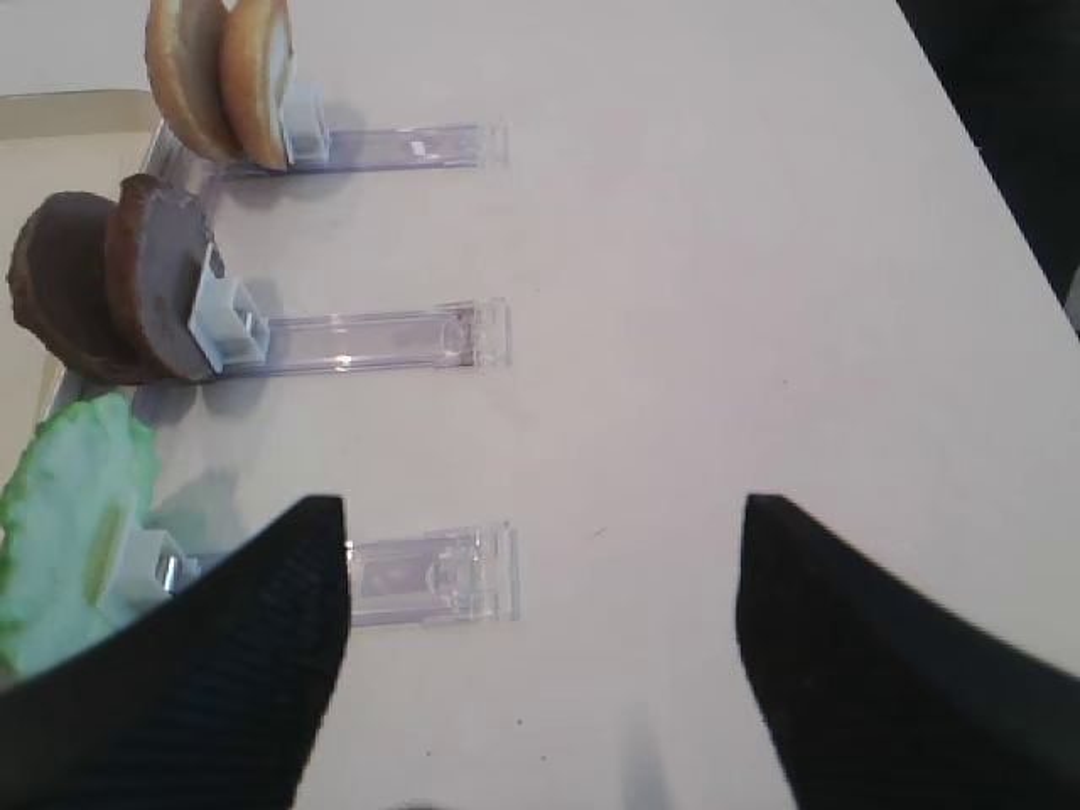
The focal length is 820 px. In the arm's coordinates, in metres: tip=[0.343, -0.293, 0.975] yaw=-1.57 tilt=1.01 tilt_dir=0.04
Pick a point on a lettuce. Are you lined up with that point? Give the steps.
Lettuce: at (66, 525)
Spot straight below the gripper: (570, 798)
Gap right in the image: about -0.164 m
Gap up in the image: about 0.071 m
Image right, in the arm's axes = (cos(yaw), sin(yaw)) = (cos(-1.57), sin(-1.57)) = (0.001, -1.000)
Image up, in the arm's axes = (-sin(yaw), cos(yaw)) = (1.000, 0.001)
Move = gap right * image right + gap up * image up = -0.164 * (0.001, -1.000) + 0.071 * (1.000, 0.001) = (0.071, 0.164) m
Goal = tip + move = (0.343, -0.293) + (0.071, 0.164) = (0.414, -0.129) m
Length of the move = sqrt(0.071^2 + 0.164^2) = 0.179 m
Lined up (within 0.02 m)? 0.179 >= 0.02, so no
